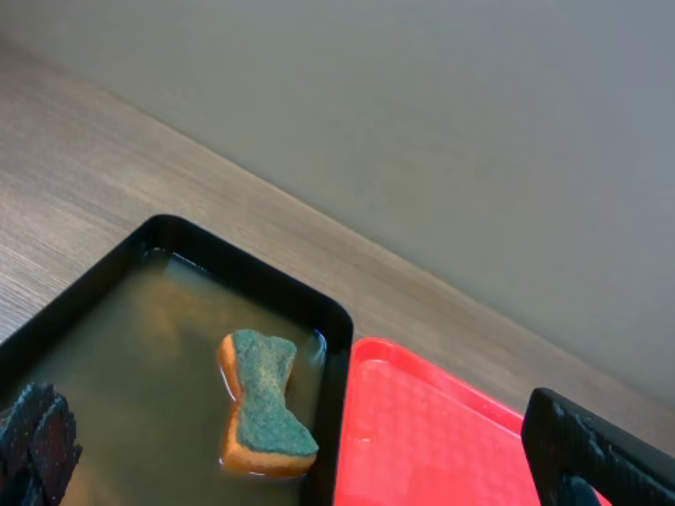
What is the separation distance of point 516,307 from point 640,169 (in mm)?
228

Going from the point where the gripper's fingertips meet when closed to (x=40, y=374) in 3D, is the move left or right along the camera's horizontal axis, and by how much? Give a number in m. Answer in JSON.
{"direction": "left", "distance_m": 0.156}

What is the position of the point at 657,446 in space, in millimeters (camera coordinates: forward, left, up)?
(591, -391, -238)

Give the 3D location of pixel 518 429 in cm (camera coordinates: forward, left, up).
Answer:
(44.0, -16.8, -16.5)

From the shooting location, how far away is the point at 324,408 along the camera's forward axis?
1.073 feet

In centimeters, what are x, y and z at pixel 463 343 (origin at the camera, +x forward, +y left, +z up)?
(53.9, -14.3, -10.4)

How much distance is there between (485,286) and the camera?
65.8cm

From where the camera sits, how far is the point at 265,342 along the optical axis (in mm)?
311

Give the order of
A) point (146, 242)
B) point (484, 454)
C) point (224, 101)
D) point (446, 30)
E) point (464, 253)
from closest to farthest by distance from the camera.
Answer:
1. point (146, 242)
2. point (484, 454)
3. point (446, 30)
4. point (224, 101)
5. point (464, 253)

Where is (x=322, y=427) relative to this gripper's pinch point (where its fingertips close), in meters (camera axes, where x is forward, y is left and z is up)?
(0.214, 0.001, -0.085)

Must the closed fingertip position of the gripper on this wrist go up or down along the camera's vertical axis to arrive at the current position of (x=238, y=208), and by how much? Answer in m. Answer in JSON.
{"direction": "up", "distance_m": 0.085}

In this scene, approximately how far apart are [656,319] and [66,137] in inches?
30.33

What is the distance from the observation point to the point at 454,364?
492 millimetres

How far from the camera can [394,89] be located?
54.9 centimetres

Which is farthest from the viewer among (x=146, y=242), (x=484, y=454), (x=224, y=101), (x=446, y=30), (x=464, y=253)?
(x=464, y=253)

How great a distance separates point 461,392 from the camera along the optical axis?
1.421 feet

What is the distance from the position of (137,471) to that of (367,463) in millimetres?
158

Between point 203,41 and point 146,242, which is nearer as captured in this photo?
point 146,242

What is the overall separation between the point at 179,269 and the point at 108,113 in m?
0.292

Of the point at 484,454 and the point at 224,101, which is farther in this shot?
the point at 224,101

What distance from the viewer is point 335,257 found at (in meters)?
0.543

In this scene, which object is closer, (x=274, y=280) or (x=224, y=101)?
(x=274, y=280)

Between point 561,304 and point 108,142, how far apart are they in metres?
0.620

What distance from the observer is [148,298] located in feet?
1.069

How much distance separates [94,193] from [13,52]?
0.982 ft

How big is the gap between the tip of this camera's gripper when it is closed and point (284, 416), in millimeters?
189

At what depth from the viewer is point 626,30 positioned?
50.2 cm
